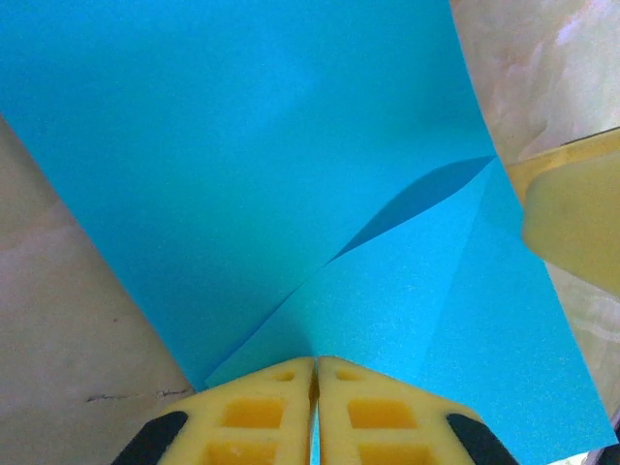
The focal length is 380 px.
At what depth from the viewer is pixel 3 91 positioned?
53 millimetres

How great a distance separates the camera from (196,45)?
6.5cm

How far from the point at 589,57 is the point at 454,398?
0.441ft

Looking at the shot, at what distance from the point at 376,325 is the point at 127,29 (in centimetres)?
8.4

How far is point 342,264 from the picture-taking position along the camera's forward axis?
0.301ft

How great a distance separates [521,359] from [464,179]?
65 mm

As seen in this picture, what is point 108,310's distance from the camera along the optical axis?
0.216ft

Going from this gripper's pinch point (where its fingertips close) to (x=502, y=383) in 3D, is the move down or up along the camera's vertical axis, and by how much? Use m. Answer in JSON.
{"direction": "down", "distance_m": 0.020}

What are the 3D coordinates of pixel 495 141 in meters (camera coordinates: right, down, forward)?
(0.059, -0.029, 0.120)

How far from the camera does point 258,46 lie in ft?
0.234

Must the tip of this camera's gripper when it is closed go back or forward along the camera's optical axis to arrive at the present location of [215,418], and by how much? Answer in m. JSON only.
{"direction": "back", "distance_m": 0.031}

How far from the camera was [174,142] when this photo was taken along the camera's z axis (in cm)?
6.6

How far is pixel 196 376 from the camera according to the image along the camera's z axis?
0.077 metres

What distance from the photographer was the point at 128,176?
0.063m

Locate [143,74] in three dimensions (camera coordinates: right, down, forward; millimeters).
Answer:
(-27, -26, 62)

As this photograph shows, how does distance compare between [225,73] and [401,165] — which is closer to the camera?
[225,73]

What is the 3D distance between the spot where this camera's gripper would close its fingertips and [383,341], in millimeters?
21

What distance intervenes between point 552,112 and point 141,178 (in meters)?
0.140

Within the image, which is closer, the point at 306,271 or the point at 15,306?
the point at 15,306

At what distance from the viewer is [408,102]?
0.309 feet

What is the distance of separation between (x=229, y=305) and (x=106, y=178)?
3.3cm

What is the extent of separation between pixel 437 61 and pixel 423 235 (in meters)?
0.046

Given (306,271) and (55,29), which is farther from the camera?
(306,271)

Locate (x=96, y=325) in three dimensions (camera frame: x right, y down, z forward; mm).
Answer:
(-37, 16, 65)

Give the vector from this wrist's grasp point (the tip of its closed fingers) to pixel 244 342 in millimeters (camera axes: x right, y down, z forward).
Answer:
(-15, -6, -14)
